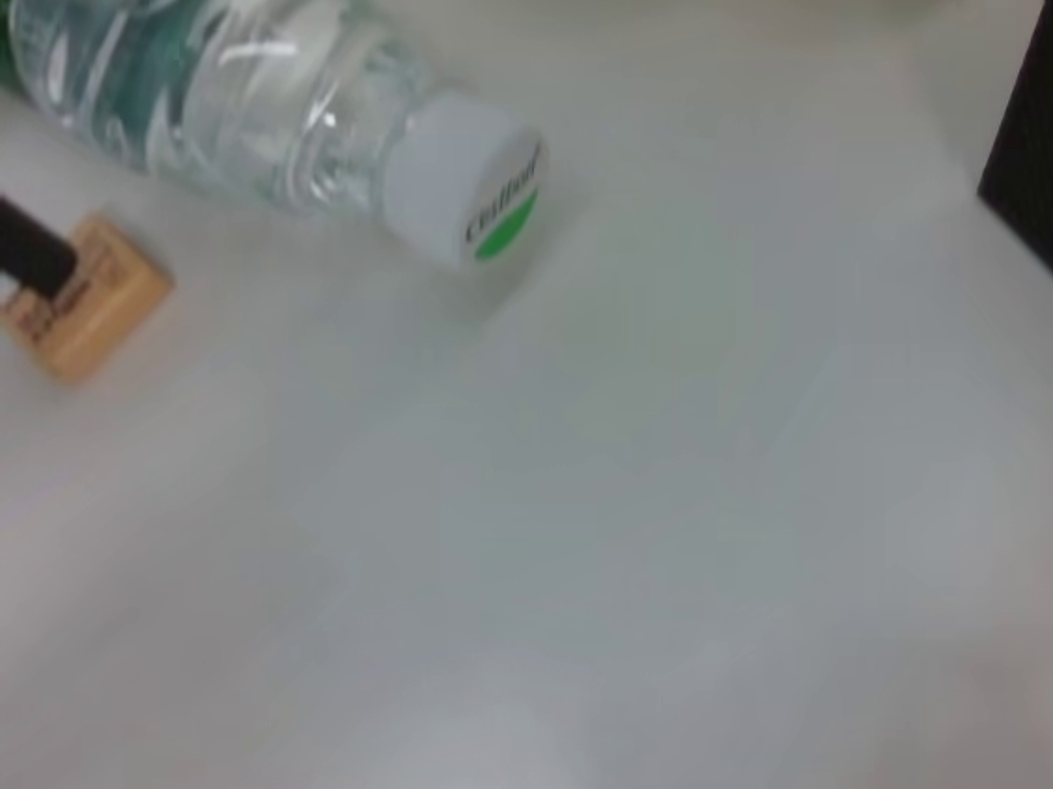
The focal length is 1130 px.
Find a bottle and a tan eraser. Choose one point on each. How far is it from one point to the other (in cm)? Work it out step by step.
Bottle: at (280, 112), depth ≈ 21.5 cm
Tan eraser: at (83, 297), depth ≈ 24.4 cm
Difference across the image ≈ 5.9 cm
Depth difference = 24.4 - 21.5 = 2.9 cm
Distance = √(difference across the image² + depth difference²) = √(5.9² + 2.9²) = 6.6 cm
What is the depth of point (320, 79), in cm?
21.2
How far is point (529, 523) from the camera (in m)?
0.230
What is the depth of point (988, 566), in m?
0.215
